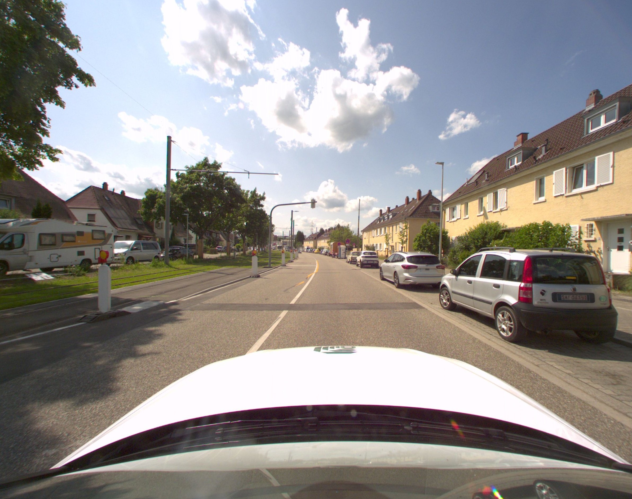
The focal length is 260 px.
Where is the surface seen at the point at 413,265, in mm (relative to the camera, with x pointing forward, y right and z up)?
(9424, 3696, -580)

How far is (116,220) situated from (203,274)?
1185 inches

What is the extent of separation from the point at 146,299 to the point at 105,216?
3645 cm

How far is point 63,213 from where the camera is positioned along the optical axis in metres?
30.3

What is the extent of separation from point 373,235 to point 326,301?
48.5 m

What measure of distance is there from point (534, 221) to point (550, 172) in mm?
2643

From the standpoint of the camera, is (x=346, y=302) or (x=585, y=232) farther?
(x=585, y=232)

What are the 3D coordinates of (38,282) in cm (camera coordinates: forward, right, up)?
(1149, -1154, -135)

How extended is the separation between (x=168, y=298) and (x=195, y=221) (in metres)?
22.9

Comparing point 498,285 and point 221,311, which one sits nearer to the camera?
point 498,285

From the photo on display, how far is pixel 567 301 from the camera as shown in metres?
3.73

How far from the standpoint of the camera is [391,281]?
12183 mm

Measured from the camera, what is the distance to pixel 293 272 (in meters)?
17.9

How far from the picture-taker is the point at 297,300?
8039 millimetres

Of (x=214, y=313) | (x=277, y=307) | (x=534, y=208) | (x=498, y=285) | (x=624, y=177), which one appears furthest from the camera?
(x=534, y=208)

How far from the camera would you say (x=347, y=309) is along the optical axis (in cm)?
667

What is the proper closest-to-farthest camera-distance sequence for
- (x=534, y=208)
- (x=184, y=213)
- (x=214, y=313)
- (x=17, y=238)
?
(x=214, y=313) < (x=17, y=238) < (x=534, y=208) < (x=184, y=213)

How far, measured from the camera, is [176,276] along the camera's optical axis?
583 inches

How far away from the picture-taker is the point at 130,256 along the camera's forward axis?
2032 cm

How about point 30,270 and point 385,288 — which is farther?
point 30,270

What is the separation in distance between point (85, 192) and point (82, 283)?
113 ft

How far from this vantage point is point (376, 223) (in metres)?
55.4

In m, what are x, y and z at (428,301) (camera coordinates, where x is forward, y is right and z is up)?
(7.24, 3.27, -1.49)
